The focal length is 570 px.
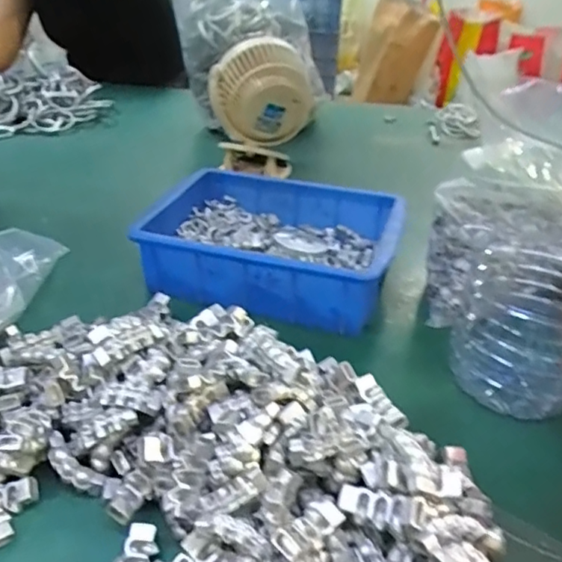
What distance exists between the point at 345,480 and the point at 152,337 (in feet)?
0.547

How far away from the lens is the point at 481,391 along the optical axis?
459mm

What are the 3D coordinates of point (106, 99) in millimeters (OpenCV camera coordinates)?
(-330, -343, 1071)

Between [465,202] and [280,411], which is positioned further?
[465,202]

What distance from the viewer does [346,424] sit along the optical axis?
34.1cm

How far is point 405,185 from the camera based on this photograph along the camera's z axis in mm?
1035

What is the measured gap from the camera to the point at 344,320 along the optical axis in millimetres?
516

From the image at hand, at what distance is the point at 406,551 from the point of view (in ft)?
1.018

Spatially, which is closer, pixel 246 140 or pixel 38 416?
pixel 38 416

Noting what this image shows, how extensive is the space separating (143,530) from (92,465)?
0.200 feet

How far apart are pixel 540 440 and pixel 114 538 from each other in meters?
0.313

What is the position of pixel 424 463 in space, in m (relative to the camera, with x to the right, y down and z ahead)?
(0.082, 0.105, 0.326)

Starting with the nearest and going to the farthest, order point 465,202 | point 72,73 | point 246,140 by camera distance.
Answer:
point 465,202, point 246,140, point 72,73

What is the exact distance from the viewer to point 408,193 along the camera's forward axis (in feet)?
3.425

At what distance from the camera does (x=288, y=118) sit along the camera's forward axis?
80.1cm

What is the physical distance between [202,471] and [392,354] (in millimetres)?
234

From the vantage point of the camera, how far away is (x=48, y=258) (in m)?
0.610

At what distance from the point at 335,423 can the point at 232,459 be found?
65mm

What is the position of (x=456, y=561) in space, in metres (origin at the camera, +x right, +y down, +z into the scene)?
(0.088, 0.141, 0.285)

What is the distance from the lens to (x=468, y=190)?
56.8cm

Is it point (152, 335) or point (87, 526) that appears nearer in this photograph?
point (87, 526)

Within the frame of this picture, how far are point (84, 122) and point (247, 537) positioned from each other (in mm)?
899

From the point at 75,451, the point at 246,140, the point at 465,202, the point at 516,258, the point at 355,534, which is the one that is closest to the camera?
the point at 355,534
